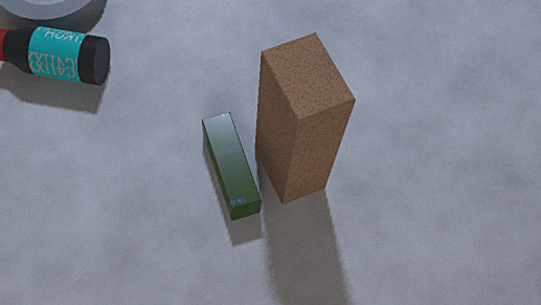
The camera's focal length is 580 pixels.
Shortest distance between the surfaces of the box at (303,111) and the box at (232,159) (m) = 0.015
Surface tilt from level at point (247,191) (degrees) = 0
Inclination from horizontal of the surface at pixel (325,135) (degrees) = 90
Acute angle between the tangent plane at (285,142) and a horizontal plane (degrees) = 90
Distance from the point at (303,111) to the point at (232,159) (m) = 0.127
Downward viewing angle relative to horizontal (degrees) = 62
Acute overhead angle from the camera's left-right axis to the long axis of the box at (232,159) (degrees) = 71
